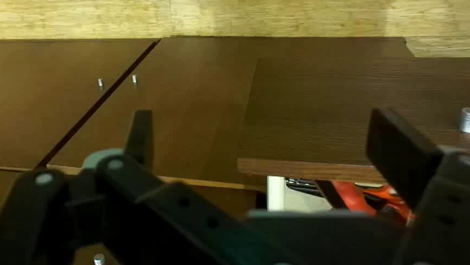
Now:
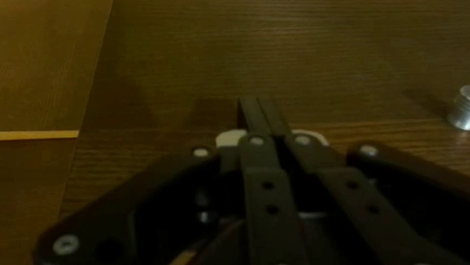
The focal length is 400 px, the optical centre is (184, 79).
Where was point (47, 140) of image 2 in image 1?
[202, 184]
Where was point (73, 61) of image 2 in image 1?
[217, 135]
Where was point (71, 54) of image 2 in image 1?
[215, 130]
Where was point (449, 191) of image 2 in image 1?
on the gripper
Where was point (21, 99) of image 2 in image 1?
[184, 157]
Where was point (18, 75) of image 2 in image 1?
[181, 141]
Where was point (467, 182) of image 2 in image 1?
on the gripper
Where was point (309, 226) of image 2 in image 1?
on the gripper
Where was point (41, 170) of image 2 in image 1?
hidden
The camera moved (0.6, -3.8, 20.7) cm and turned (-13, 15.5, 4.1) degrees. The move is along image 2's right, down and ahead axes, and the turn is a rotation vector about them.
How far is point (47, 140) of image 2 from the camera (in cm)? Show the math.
Same point in image 1: (202, 184)
Lens distortion: small
Without the rotation = (202, 184) rotated by (13, -15.5, -4.1) degrees = (97, 94)
Disparity in x = 97 - 47 = 50 px
Pixels from centre = 97 - 184 = -87 px
Depth = (focal length × move right - pixels from centre × move ahead) / disparity = (400 × 0.6 - (-87) × 20.7) / 50 = (240 - (-1800.9)) / 50 = 2040.9 / 50 = 40.8 cm
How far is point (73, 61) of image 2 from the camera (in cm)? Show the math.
Same point in image 1: (217, 135)
Lens distortion: small
Without the rotation = (217, 135) rotated by (13, -15.5, -4.1) degrees = (108, 45)
Disparity in x = 108 - 73 = 35 px
Pixels from centre = 108 - 184 = -76 px
Depth = (focal length × move right - pixels from centre × move ahead) / disparity = (400 × 0.6 - (-76) × 20.7) / 35 = (240 - (-1573.2)) / 35 = 1813.2 / 35 = 51.8 cm
